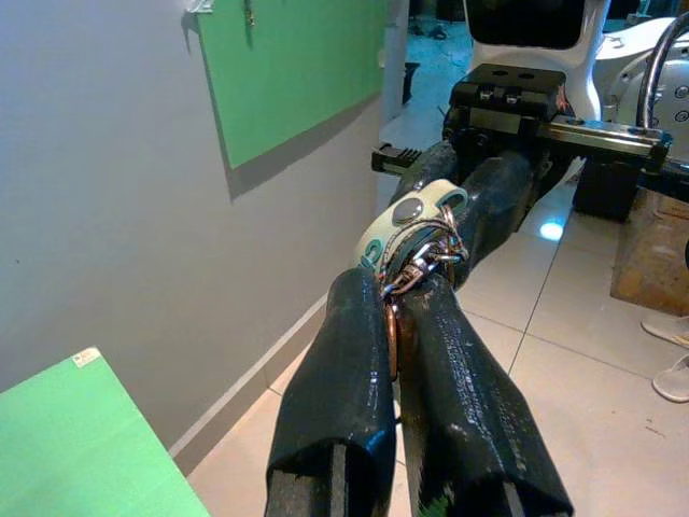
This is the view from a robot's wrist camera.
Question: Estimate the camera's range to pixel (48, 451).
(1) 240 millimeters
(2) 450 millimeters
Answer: (2)

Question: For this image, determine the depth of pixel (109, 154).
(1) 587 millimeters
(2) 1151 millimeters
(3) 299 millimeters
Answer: (1)

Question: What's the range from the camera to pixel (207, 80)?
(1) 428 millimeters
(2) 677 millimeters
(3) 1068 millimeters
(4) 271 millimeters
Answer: (2)

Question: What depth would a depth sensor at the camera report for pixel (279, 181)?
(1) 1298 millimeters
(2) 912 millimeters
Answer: (2)

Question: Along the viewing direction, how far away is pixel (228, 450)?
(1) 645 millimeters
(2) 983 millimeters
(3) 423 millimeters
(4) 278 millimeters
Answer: (2)

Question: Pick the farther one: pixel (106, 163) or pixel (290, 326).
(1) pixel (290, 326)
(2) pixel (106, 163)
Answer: (1)

